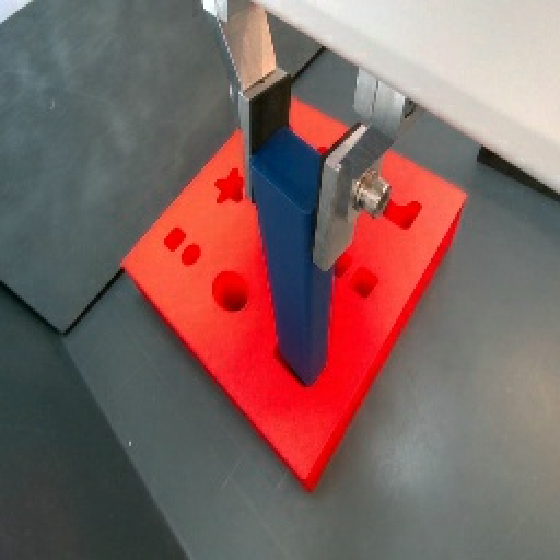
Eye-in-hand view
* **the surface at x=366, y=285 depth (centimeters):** 29.4
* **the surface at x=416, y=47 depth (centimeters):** 6.6
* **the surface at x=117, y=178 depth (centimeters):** 37.8
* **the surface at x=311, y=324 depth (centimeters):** 18.5
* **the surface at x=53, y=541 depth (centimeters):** 19.4
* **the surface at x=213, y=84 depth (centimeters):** 42.3
